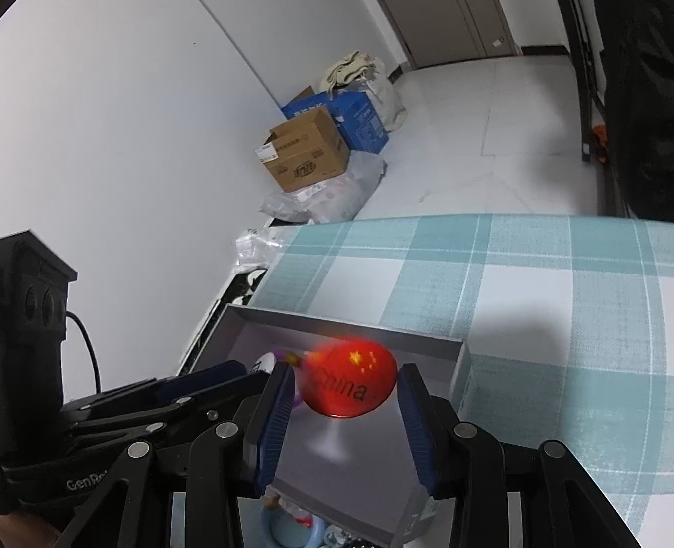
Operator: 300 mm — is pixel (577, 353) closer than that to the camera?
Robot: Yes.
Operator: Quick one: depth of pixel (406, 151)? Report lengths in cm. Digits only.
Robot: 119.9
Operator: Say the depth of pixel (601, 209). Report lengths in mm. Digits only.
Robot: 590
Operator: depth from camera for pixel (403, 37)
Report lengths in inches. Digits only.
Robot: 69.9
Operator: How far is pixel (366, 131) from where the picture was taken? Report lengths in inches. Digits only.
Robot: 46.9
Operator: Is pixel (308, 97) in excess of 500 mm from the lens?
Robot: Yes.
